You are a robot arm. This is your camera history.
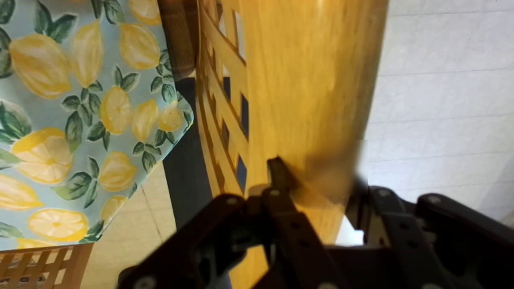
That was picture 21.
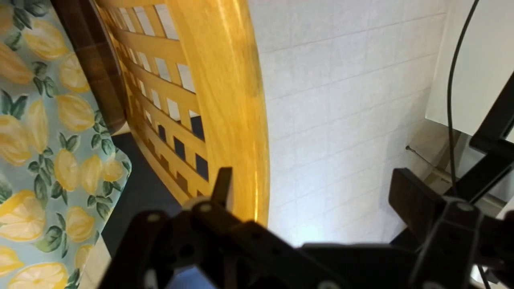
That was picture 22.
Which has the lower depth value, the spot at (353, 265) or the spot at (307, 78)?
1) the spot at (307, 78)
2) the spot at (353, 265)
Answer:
2)
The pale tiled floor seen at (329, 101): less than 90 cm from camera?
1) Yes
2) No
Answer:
2)
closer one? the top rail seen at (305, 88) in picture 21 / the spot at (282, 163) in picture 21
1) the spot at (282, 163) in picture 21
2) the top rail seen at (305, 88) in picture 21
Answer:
2)
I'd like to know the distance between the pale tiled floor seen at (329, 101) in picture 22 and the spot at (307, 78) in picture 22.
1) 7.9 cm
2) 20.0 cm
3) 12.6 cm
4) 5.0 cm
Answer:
2)
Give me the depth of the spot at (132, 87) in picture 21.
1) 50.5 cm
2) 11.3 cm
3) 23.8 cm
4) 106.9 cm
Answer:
1)
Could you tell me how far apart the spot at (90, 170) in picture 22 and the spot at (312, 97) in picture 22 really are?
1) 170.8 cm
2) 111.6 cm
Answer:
2)
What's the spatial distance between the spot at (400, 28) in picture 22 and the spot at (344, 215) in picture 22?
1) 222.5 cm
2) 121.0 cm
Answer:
2)
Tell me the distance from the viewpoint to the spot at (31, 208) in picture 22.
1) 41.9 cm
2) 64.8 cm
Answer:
1)
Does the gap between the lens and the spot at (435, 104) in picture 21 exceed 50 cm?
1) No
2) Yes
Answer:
2)
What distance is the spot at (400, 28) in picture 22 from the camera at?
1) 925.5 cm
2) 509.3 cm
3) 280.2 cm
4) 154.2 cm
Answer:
4)
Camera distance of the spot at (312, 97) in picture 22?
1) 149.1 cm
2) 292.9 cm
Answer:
1)
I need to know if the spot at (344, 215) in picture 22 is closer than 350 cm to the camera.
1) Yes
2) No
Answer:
1)
